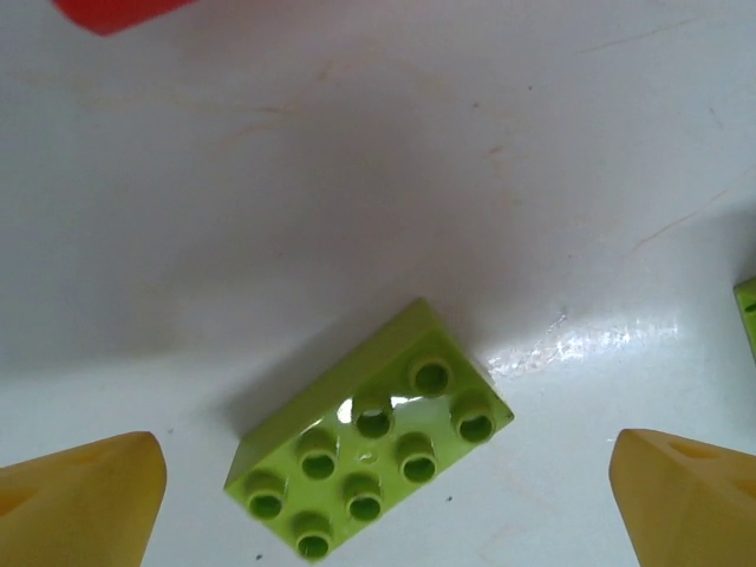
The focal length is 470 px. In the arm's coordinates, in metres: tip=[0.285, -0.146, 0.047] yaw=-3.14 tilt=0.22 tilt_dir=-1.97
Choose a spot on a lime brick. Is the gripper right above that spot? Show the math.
Lime brick: at (372, 449)
Spot straight below the gripper: (382, 433)
Offset right in the picture ≈ -0.003 m
Offset up in the picture ≈ -0.006 m
Picture right, in the arm's axes = (cos(yaw), sin(yaw)) = (cos(-3.14), sin(-3.14)) = (-1.000, -0.002)
Picture up, in the arm's axes = (-sin(yaw), cos(yaw)) = (0.002, -1.000)
Move = offset right × picture right + offset up × picture up = -0.003 × (-1.000, -0.002) + (-0.006) × (0.002, -1.000) = (0.003, 0.006) m
New position = tip + move = (0.285, -0.146) + (0.003, 0.006) = (0.288, -0.140) m
Length of the move = √(0.003² + 0.006²) = 0.007 m
Lined up (within 0.02 m)? 0.007 < 0.02, so yes
